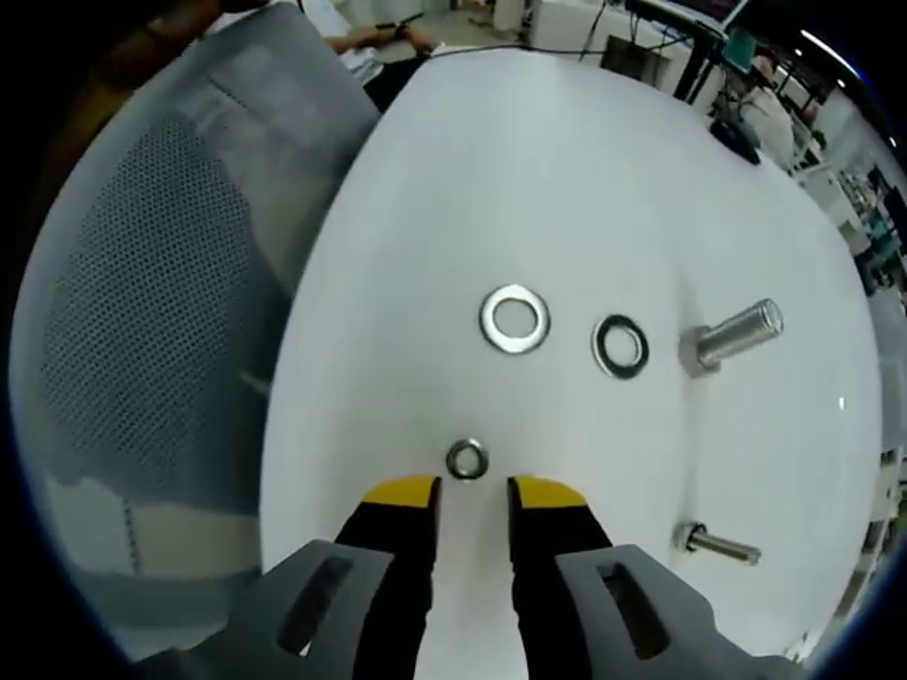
If a person has spotted the small washer near (466,459), is looking leftward in the picture the right advice for finding the darker washer near (622,344)? -> no
Quick one: tapping the darker washer near (622,344) to move it farther from the small washer near (466,459). left or right side, as seen in the image? -> left
